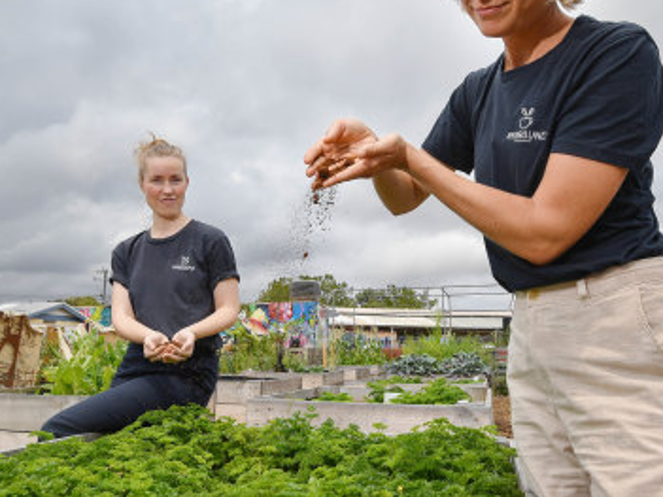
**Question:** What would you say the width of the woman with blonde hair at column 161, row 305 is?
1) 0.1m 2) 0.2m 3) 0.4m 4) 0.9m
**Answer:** 3

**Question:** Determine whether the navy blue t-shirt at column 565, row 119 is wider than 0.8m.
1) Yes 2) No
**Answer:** 2

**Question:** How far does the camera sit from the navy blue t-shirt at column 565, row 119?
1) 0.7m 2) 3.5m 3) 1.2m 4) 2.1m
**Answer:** 3

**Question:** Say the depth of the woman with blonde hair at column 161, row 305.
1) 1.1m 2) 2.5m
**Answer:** 2

